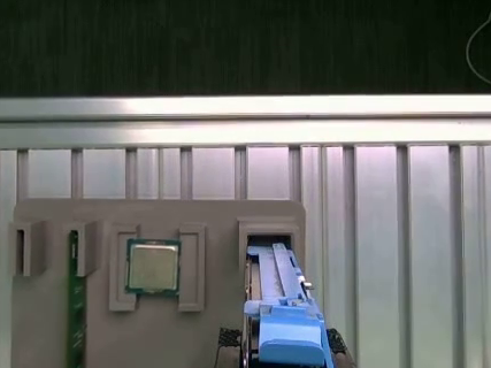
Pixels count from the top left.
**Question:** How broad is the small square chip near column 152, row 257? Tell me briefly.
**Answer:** Somewhere near 3.4 centimeters.

